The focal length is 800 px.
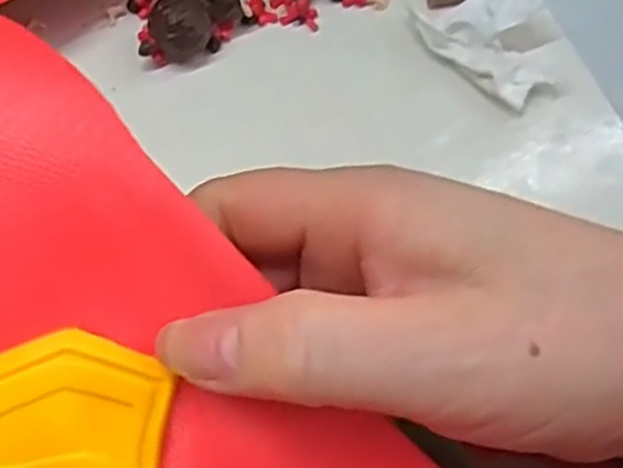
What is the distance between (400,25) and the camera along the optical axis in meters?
0.346

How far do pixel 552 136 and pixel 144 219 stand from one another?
0.219 metres

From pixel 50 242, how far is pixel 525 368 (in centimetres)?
9.9

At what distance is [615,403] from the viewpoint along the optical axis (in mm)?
166

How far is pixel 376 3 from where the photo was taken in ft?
1.152

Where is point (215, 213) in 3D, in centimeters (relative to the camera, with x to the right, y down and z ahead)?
(-2.3, -0.5, 18.8)

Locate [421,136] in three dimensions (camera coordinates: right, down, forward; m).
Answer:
(0.042, -0.038, 0.333)

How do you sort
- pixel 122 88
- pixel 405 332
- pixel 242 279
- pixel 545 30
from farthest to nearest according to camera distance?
pixel 545 30 → pixel 122 88 → pixel 242 279 → pixel 405 332

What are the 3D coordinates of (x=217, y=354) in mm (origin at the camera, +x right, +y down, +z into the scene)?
(-20, 25, 165)

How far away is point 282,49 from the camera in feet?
1.118

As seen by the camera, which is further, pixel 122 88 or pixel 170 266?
pixel 122 88

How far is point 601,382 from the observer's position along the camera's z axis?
166mm

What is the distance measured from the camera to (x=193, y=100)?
0.328m

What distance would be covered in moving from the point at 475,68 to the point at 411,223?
0.587 ft

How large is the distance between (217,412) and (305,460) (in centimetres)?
2.3

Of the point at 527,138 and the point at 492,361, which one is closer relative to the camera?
the point at 492,361

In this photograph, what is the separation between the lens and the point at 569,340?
0.540 ft

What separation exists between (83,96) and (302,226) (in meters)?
0.057

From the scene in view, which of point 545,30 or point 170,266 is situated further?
point 545,30

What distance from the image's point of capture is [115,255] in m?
0.172

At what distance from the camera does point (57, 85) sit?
170 mm

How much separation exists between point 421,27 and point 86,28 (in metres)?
0.138

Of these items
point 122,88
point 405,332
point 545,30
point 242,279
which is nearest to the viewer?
point 405,332
